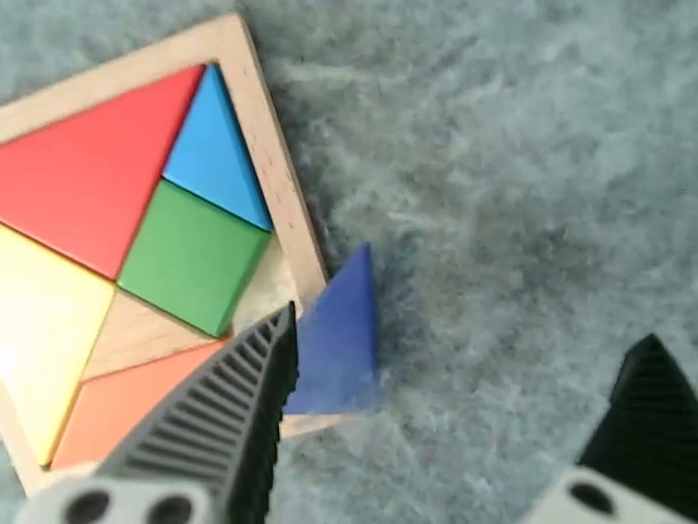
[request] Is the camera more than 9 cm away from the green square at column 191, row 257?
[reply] Yes.
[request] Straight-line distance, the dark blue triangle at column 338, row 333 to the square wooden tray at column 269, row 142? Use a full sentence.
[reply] The distance of the dark blue triangle at column 338, row 333 from the square wooden tray at column 269, row 142 is about 6 cm.
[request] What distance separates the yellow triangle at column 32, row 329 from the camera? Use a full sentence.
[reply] The camera is separated from the yellow triangle at column 32, row 329 by 15 cm.
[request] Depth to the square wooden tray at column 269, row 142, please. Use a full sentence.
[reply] The square wooden tray at column 269, row 142 has a depth from the camera of 14 cm.
